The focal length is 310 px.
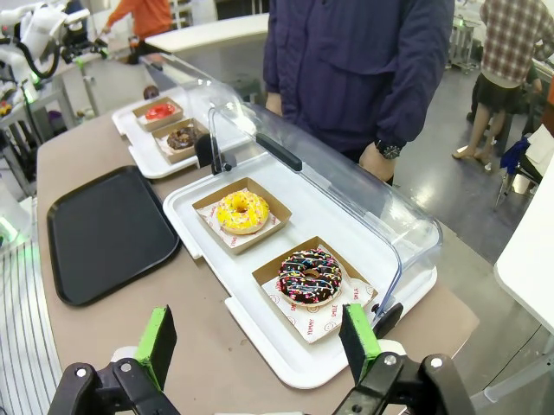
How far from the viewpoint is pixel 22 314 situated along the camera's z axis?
565 mm

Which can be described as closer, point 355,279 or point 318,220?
point 355,279

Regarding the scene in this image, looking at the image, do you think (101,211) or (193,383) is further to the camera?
(101,211)

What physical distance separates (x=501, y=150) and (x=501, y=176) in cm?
35.5

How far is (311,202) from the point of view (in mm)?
612

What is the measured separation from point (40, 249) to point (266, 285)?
50.3cm

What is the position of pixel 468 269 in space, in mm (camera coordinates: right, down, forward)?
(982, 284, 1378)

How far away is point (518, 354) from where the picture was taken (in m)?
1.01

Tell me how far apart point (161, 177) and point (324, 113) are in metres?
0.42

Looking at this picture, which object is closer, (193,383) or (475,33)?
(193,383)

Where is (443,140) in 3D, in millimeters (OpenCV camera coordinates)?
(1401, -620, 2328)

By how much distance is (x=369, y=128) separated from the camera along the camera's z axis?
73.7 cm

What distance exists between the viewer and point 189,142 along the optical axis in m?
0.74

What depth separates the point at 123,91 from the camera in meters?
2.84

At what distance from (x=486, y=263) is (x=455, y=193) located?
625 millimetres

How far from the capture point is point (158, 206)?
61.5 cm

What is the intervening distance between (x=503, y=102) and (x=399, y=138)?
1661mm

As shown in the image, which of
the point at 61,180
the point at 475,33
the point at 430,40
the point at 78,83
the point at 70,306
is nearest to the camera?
the point at 70,306

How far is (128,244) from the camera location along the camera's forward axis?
0.55 metres

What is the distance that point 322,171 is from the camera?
387 millimetres

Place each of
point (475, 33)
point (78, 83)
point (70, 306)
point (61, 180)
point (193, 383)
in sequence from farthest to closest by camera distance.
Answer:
point (475, 33), point (78, 83), point (61, 180), point (70, 306), point (193, 383)

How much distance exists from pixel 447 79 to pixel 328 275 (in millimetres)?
4146

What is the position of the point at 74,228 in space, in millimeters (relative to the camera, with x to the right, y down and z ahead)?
(-438, 32, 578)
